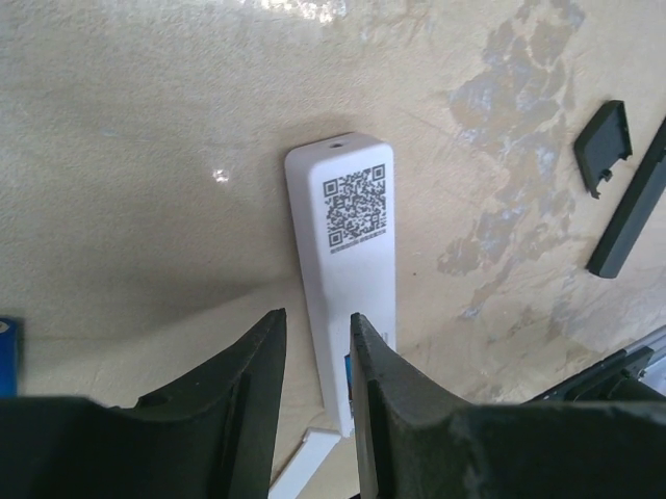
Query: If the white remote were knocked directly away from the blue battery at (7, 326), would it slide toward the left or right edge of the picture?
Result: Right
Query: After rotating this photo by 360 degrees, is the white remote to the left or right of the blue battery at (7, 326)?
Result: Right
